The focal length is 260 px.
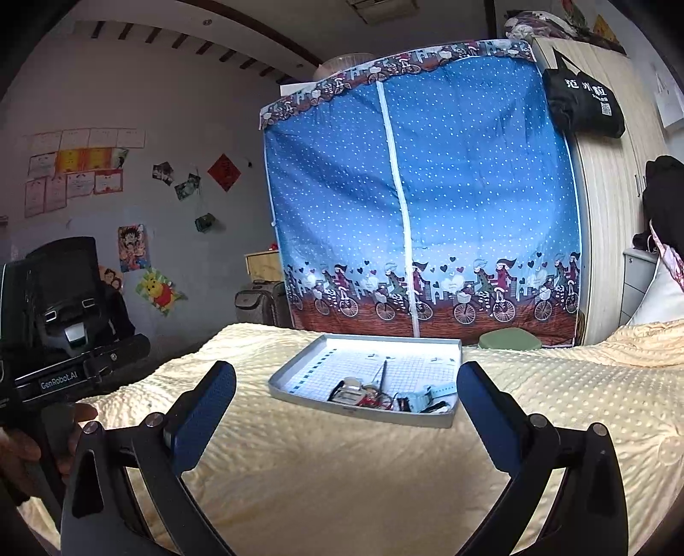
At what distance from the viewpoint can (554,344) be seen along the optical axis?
2.879 feet

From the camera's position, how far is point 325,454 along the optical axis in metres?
0.324

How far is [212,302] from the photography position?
7.752 ft

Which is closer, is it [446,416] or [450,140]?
[446,416]

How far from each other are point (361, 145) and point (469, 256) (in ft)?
2.244

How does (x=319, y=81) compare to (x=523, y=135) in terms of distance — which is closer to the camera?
(x=523, y=135)

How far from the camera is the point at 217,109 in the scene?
7.345ft

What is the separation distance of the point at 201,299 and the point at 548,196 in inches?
104.94

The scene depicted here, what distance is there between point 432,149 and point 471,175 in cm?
19.4

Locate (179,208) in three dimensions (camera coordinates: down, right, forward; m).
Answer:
(-0.743, -1.523, 2.008)

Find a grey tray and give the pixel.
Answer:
(299, 395)

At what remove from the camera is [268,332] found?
0.826 meters

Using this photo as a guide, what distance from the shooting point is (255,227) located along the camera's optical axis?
9.345ft

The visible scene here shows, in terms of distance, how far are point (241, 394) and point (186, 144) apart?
261.6 cm

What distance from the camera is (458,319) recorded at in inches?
41.03

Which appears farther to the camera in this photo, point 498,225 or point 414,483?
point 498,225

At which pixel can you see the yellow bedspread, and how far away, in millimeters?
[342, 470], 292 millimeters

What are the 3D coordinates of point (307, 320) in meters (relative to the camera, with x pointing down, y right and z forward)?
(0.185, -0.214, 1.520)

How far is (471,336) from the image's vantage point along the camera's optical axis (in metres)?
1.032
